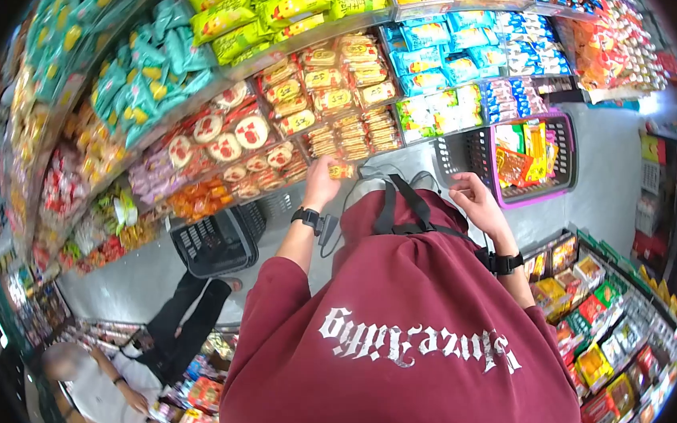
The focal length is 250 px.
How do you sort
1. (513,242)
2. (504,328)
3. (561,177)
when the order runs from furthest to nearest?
(561,177)
(513,242)
(504,328)

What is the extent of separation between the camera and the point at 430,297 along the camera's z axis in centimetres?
28.1

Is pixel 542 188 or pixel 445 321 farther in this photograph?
pixel 542 188

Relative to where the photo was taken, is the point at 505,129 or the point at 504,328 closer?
the point at 504,328

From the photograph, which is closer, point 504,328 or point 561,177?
point 504,328

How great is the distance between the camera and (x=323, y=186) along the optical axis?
554mm

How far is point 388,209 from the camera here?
0.476 m

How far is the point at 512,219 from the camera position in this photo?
128.8 cm

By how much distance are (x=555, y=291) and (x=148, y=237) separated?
2195 millimetres

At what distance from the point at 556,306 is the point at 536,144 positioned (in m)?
0.878

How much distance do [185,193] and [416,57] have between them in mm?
847

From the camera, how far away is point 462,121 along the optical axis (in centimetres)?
66.4

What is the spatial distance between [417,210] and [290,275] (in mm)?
274

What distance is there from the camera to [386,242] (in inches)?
15.74

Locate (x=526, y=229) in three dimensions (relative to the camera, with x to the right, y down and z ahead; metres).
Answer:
(1.228, 0.113, 1.255)

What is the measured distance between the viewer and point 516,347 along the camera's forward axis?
0.203 metres

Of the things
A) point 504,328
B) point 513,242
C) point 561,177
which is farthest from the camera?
point 561,177

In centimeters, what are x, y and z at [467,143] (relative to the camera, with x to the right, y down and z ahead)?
(66.3, -35.0, 110.7)

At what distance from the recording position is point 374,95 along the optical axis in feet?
1.556

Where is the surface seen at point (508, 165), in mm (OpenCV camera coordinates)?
(775, -213, 914)

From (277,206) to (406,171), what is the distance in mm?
818

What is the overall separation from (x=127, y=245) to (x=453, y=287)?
56.02 inches

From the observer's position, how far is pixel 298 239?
0.474 meters
